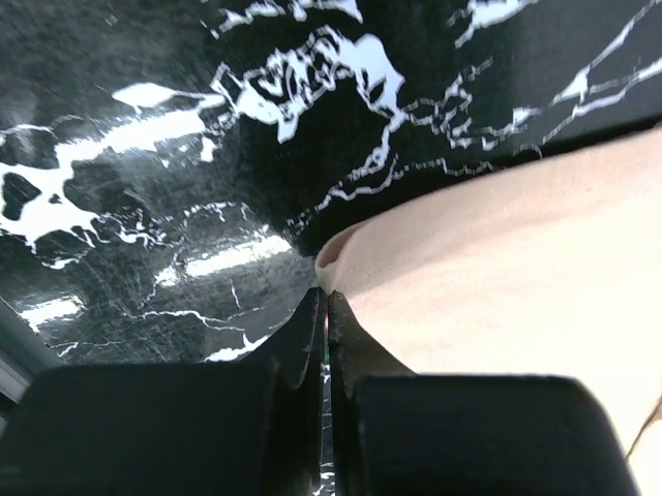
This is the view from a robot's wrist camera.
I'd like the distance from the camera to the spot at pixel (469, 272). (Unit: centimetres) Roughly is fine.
The spot at pixel (469, 272) sits 17 centimetres from the camera.
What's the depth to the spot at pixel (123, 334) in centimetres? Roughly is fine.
Measured from the camera, the spot at pixel (123, 334) is 17 centimetres away.
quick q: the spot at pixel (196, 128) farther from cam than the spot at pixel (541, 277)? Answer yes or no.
no
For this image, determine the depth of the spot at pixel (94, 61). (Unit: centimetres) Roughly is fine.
The spot at pixel (94, 61) has a depth from the camera of 11 centimetres.
